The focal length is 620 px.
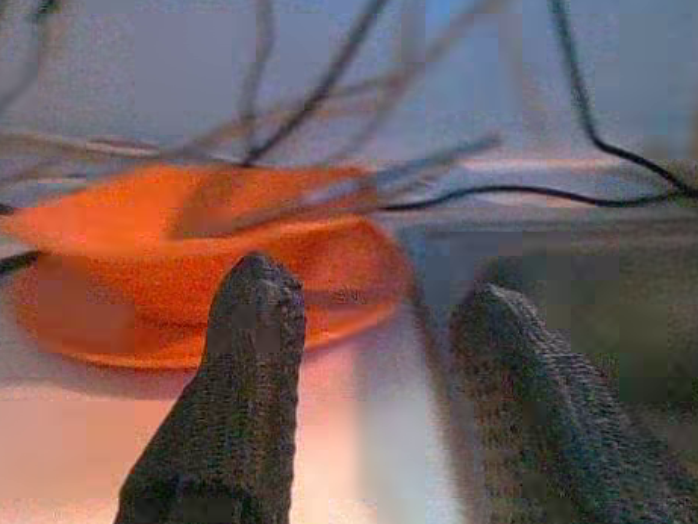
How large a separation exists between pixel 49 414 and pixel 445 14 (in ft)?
1.287

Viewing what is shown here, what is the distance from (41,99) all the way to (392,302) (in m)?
0.362

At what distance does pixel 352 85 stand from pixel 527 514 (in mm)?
458

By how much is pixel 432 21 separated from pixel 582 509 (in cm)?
46.9

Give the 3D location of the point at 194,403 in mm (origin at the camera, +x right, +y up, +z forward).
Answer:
(-17, -16, 68)

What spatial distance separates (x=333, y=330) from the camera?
0.306 metres

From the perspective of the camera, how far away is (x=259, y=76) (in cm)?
48.9

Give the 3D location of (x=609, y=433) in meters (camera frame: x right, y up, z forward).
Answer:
(0.028, -0.019, 0.066)

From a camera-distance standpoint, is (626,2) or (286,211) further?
(626,2)

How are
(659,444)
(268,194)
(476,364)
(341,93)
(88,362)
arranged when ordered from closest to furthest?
(659,444) < (476,364) < (88,362) < (268,194) < (341,93)

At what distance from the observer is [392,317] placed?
0.339 m

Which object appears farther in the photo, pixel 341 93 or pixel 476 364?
pixel 341 93

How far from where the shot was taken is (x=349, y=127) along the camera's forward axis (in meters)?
0.511

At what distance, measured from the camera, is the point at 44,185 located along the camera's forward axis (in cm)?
52.4

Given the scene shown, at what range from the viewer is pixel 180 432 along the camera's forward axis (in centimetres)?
6.4

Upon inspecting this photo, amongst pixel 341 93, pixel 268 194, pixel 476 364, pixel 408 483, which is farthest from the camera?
pixel 341 93

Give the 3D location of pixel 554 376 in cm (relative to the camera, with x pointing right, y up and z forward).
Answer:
(2.5, -1.4, 7.4)

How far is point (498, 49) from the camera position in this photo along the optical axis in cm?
48.7

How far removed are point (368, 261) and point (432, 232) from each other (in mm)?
102

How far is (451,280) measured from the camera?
386mm

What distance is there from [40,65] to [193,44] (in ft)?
0.427

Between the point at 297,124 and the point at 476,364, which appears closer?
the point at 476,364

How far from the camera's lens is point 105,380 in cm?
27.8
